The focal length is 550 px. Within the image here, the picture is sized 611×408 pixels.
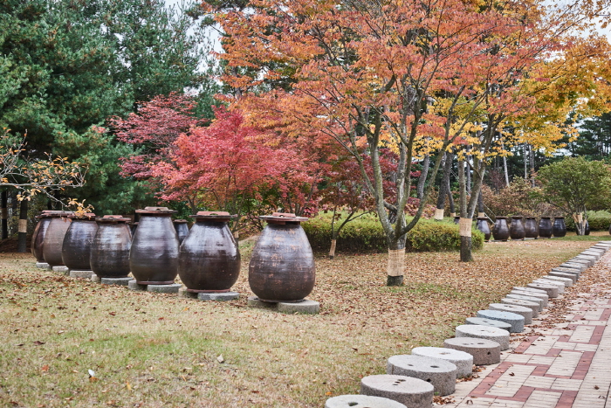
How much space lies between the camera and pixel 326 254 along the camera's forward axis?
17.5 m

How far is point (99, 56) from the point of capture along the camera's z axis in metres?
19.4

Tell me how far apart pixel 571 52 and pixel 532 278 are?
15.5 feet

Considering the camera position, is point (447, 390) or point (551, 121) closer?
point (447, 390)

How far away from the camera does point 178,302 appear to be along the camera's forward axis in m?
7.86

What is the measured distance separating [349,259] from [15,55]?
12.4 metres

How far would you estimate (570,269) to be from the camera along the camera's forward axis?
40.4 ft

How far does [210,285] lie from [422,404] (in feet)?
16.4

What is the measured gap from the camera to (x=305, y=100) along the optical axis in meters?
10.1

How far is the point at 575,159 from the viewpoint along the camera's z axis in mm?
25109

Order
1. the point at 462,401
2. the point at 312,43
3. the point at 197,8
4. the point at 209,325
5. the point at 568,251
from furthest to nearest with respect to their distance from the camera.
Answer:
the point at 197,8 → the point at 568,251 → the point at 312,43 → the point at 209,325 → the point at 462,401

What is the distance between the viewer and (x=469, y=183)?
38.0 metres

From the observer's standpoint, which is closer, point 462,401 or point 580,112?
point 462,401

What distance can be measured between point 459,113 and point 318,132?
3.82m

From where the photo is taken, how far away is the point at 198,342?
17.3 feet

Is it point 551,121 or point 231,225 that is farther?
point 231,225

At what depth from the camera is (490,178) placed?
42.0m

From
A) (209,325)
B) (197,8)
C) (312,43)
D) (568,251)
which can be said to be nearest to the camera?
(209,325)

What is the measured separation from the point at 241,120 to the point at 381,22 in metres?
5.28

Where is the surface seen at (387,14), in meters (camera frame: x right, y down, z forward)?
(1.51, -3.47, 10.06)

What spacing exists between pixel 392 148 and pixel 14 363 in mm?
12150

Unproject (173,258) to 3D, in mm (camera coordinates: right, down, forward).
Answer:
(-2270, 929, 9438)

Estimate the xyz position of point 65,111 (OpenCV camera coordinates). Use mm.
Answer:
(-7981, -3082, 18312)
